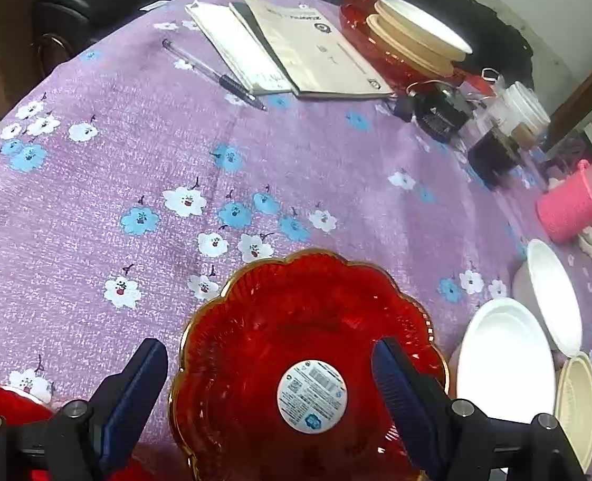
### The spot at column 194, row 258 vs the spot at column 122, row 288: is the first one nearer the camera? Write 1 for yes and 0 for no.
0

### The spot at column 38, row 91 and the spot at column 57, row 206: which is further from the camera?
the spot at column 38, row 91

### I want the one farther from the camera, the spot at column 286, row 218 or the spot at column 58, row 299.
the spot at column 286, row 218

### What distance is the spot at column 59, row 378 from the camera at?
approximately 123 millimeters

### How much is the distance from the spot at column 122, row 288 to the spot at column 38, row 91?
approximately 198 millimeters

### How much distance lies between the spot at column 59, row 378 and the spot at column 58, row 299, point to point?
approximately 44 millimeters

### Measure how far the spot at column 286, row 218 and the spot at column 57, row 206 are from each other.
approximately 152 millimeters

